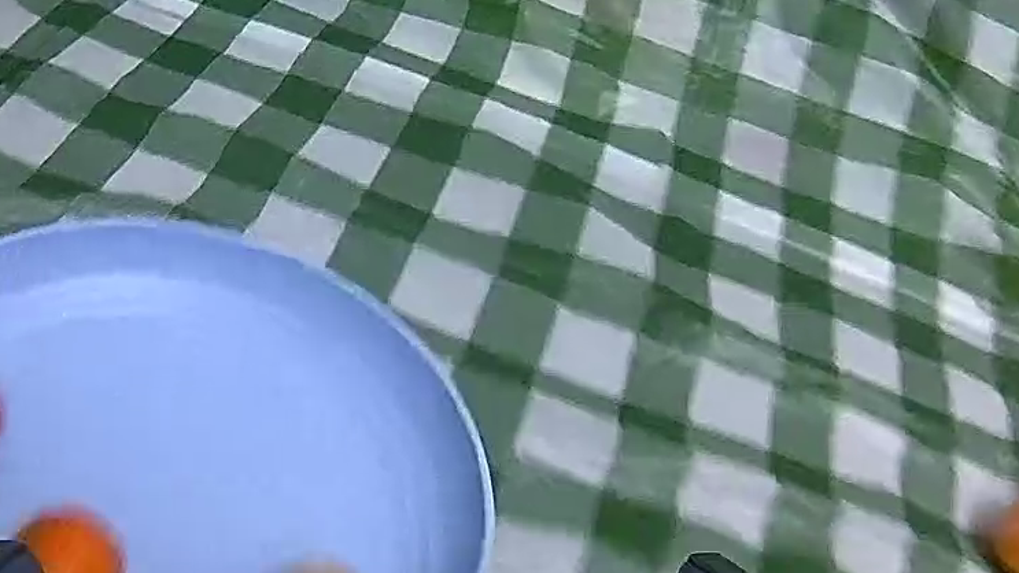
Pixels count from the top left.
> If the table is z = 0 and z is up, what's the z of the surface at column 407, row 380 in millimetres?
It's 15 millimeters up.
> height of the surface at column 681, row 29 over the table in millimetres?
Its height is 37 millimeters.
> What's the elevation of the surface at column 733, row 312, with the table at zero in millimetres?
Its height is 0 millimeters.
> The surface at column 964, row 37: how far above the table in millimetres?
Its height is 91 millimeters.
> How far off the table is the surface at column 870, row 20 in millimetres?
It's 77 millimeters up.
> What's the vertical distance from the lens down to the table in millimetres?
The camera is at 260 millimeters.
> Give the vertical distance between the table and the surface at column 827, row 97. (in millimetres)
Its height is 36 millimeters.
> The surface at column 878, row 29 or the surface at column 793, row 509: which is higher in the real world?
It's the surface at column 878, row 29.
